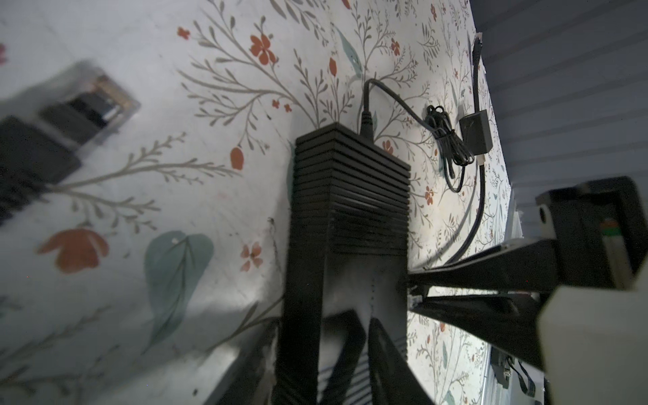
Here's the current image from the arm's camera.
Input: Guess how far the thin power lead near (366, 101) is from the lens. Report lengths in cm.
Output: 15.4 centimeters
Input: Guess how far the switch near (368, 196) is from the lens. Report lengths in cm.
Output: 10.8 centimeters
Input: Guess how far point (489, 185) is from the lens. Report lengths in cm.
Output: 38.5 centimeters
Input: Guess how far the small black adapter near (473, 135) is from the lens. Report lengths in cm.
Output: 29.2 centimeters
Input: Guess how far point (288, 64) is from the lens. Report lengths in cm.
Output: 11.4 centimeters
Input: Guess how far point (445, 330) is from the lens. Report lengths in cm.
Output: 22.0 centimeters
